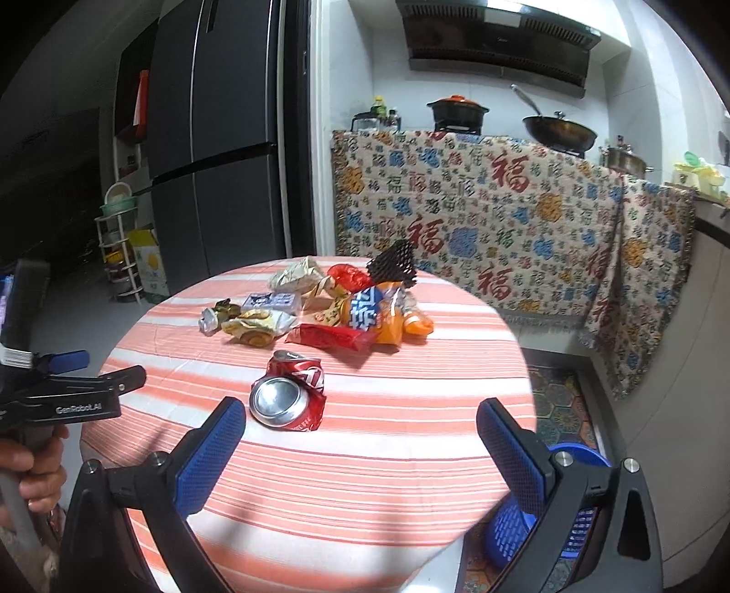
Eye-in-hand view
Please determine how far apart the can at (290, 395) and the point at (574, 416) are.
a) 212.1 centimetres b) 100.4 centimetres
b) 100.4 centimetres
What distance separates the can at (290, 395) from the camera?
a) 55.8 centimetres b) 26.8 centimetres c) 6.2 centimetres d) 12.8 centimetres
b) 26.8 centimetres
Work out how far the point at (235, 477) is from the camera's viewpoint.
a) 20.4 centimetres b) 10.5 centimetres c) 39.5 centimetres d) 5.4 centimetres
a) 20.4 centimetres
At what distance from the camera does the point at (262, 133) appear?
a) 36.5 centimetres b) 17.3 centimetres c) 8.1 centimetres d) 77.4 centimetres
d) 77.4 centimetres
what is distance of the point at (406, 196) to the camera
a) 39.9 centimetres b) 79.9 centimetres
b) 79.9 centimetres
Could you estimate how far the point at (453, 461) is from the camera?
a) 12.1 centimetres b) 22.1 centimetres c) 40.4 centimetres d) 6.7 centimetres
b) 22.1 centimetres
